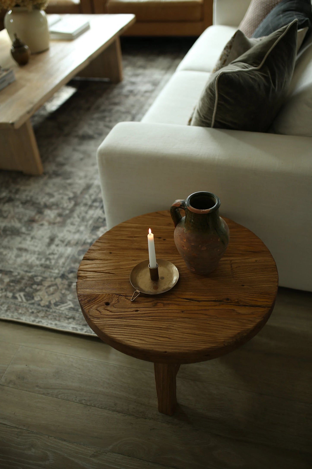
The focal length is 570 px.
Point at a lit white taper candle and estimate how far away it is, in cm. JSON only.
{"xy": [151, 250], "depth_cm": 157.9}
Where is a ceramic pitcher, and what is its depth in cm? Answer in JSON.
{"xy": [200, 232], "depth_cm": 158.7}
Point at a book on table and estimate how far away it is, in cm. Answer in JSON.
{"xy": [66, 26], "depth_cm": 350.3}
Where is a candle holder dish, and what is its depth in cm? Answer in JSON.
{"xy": [149, 273], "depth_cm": 168.5}
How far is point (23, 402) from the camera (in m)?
1.873
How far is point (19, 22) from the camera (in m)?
3.086
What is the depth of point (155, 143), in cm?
191.9
